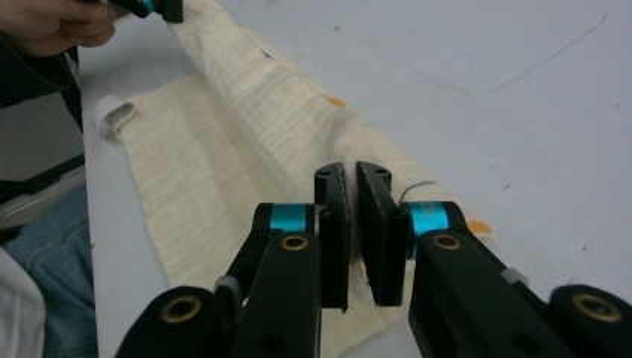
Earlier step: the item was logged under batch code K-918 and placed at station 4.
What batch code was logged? Batch code K-918
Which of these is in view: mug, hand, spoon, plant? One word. Hand
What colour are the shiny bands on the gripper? The shiny bands are turquoise blue.
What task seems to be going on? Someone seems to be folding or spreading out a piece of fabric using grippers.
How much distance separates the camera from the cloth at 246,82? It's 21.4 cm away.
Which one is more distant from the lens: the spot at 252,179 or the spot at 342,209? Probably the spot at 252,179.
